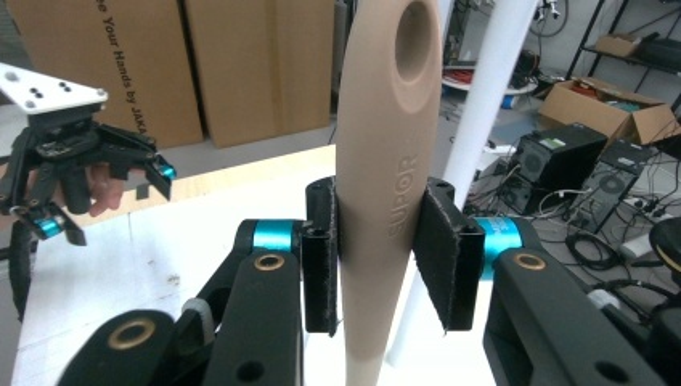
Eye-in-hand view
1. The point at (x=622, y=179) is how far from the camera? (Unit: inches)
54.9 inches.
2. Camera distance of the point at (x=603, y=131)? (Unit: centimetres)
204.3 centimetres.
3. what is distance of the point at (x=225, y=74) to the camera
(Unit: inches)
69.7 inches.
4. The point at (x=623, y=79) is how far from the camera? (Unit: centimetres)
250.5 centimetres.
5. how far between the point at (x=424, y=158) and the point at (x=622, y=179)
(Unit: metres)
1.721 metres.
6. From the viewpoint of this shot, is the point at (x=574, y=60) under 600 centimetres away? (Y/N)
Y.
